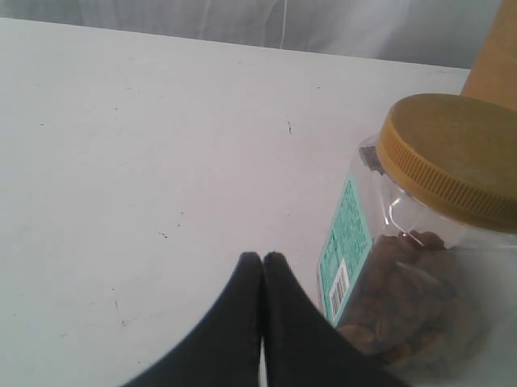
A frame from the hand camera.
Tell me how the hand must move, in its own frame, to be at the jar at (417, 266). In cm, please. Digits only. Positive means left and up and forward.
-7.3, -3.4, 6.0
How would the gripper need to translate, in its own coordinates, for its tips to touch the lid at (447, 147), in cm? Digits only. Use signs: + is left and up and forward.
-8.5, 2.0, 7.4
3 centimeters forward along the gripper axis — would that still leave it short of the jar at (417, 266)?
yes
